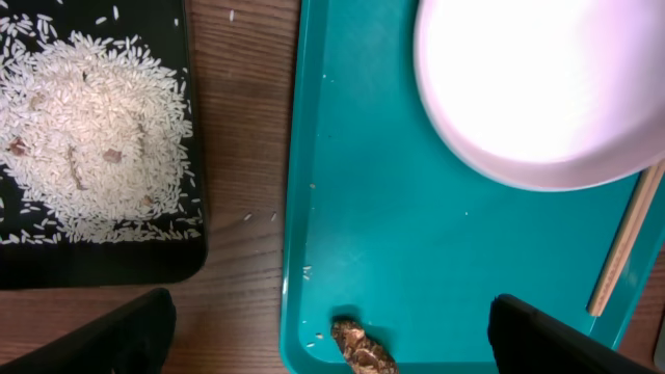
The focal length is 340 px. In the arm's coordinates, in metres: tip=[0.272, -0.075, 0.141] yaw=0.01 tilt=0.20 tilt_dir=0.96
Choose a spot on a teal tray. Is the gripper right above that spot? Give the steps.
Teal tray: at (421, 239)
Where the gripper would land: (307, 176)
Error right in the picture ≈ 0.087 m
Error up in the picture ≈ -0.053 m
Picture right, in the arm's axes = (cos(yaw), sin(yaw)) = (cos(0.01), sin(0.01)) = (1.000, 0.010)
Picture up, in the arm's axes = (-sin(yaw), cos(yaw)) = (-0.010, 1.000)
Move = error right × picture right + error up × picture up = 0.087 × (1.000, 0.010) + (-0.053) × (-0.010, 1.000) = (0.088, -0.052) m
Goal = tip + move = (0.272, -0.075) + (0.088, -0.052) = (0.360, -0.127) m
Distance to move = √(0.088² + (-0.052)²) = 0.102 m
Lined up (within 0.02 m)? 0.102 ≥ 0.02, so no
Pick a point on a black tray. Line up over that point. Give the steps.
Black tray: at (63, 264)
Where the gripper would land: (307, 176)
Error right in the picture ≈ -0.167 m
Error up in the picture ≈ -0.056 m
Picture right, in the arm's axes = (cos(yaw), sin(yaw)) = (cos(0.01), sin(0.01)) = (1.000, 0.010)
Picture up, in the arm's axes = (-sin(yaw), cos(yaw)) = (-0.010, 1.000)
Move = error right × picture right + error up × picture up = -0.167 × (1.000, 0.010) + (-0.056) × (-0.010, 1.000) = (-0.166, -0.058) m
Goal = tip + move = (0.272, -0.075) + (-0.166, -0.058) = (0.106, -0.133) m
Distance to move = √((-0.166)² + (-0.058)²) = 0.176 m
Already lined up (within 0.02 m)? 0.176 ≥ 0.02, so no
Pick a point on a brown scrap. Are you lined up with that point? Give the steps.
Brown scrap: at (368, 358)
Where the gripper would land: (307, 176)
Error right in the picture ≈ 0.045 m
Error up in the picture ≈ -0.144 m
Picture right, in the arm's axes = (cos(yaw), sin(yaw)) = (cos(0.01), sin(0.01)) = (1.000, 0.010)
Picture up, in the arm's axes = (-sin(yaw), cos(yaw)) = (-0.010, 1.000)
Move = error right × picture right + error up × picture up = 0.045 × (1.000, 0.010) + (-0.144) × (-0.010, 1.000) = (0.046, -0.144) m
Goal = tip + move = (0.272, -0.075) + (0.046, -0.144) = (0.318, -0.219) m
Distance to move = √(0.046² + (-0.144)²) = 0.151 m
Lined up (within 0.02 m)? 0.151 ≥ 0.02, so no
